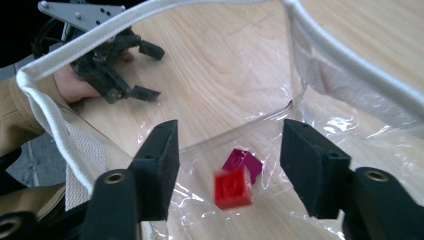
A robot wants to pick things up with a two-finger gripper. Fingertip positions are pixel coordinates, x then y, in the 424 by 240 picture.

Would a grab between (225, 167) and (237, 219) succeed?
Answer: Yes

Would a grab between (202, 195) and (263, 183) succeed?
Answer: Yes

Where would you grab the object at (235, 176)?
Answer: [[207, 194], [259, 187]]

